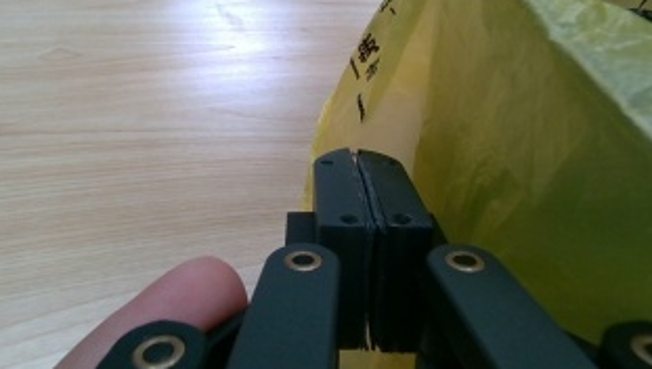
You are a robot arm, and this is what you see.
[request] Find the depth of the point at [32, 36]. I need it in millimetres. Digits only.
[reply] 254
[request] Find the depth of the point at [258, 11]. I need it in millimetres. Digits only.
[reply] 318
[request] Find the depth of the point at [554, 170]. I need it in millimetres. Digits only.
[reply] 77
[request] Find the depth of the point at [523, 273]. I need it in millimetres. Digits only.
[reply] 86
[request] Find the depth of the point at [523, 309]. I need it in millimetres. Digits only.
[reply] 63
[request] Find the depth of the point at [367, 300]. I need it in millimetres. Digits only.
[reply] 83
